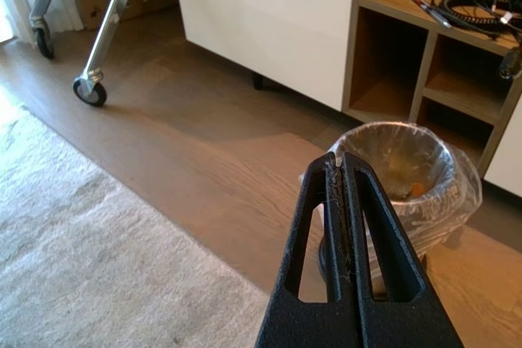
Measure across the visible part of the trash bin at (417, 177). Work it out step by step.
Real size ≈ 24.0 cm
Endpoints: (371, 123), (459, 226)
Apparent size = √((459 - 371)² + (226 - 123)²) = 135 px
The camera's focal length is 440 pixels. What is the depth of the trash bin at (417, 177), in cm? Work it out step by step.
Distance = focal length × real size / apparent size = 440 × 24.0 / 135 = 78.2 cm
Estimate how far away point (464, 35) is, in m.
0.794
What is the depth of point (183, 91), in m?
1.405
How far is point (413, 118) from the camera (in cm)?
100.2
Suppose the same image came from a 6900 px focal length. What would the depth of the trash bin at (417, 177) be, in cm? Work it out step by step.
Distance = focal length × real size / apparent size = 6900 × 24.0 / 135 = 1226.7 cm
